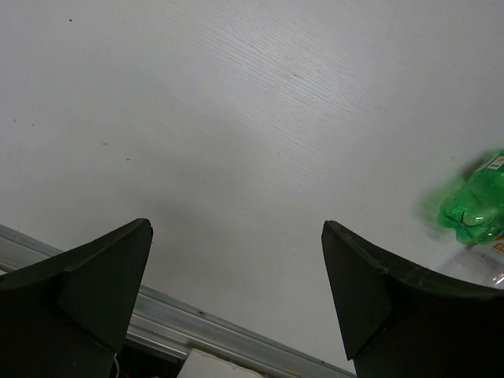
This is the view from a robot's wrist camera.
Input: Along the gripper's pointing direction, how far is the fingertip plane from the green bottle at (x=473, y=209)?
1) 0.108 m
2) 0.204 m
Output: 1
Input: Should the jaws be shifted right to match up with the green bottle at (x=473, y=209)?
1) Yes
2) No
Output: 1
